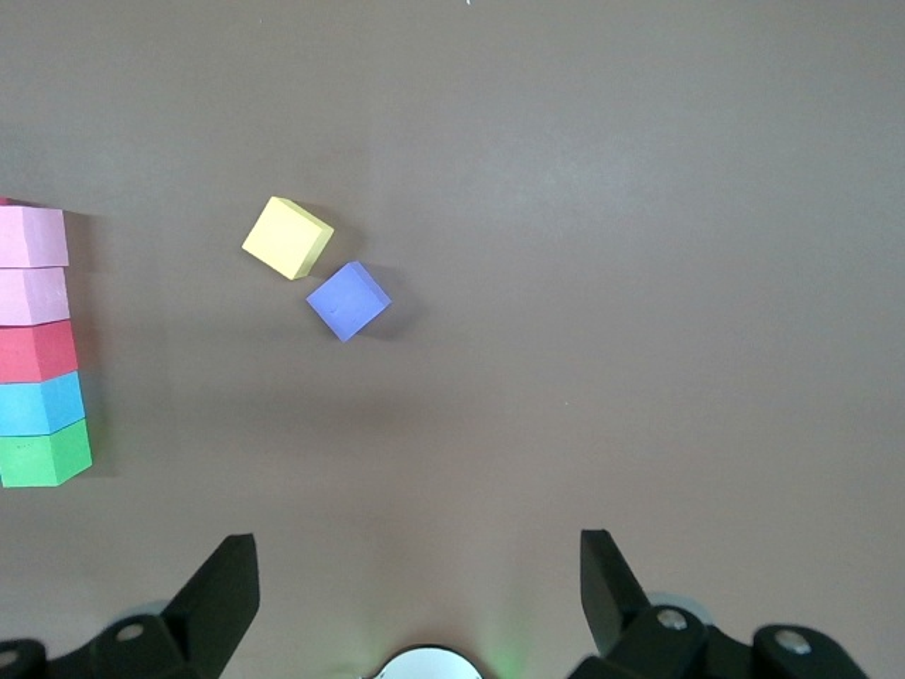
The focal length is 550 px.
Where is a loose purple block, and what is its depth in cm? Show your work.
Pixel: (347, 302)
Edges: (329, 277), (368, 323)
Span in pixels = √((368 - 329)² + (323 - 277)²) = 60 px
Physical span ≈ 6.1 cm
Depth = focal length · physical span / span in pixels = 550 · 6.1 / 60 = 55.9 cm
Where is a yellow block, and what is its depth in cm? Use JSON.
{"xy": [287, 235], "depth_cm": 55.4}
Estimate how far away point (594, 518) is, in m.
0.677
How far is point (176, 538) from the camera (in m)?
0.685
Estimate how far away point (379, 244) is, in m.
0.616
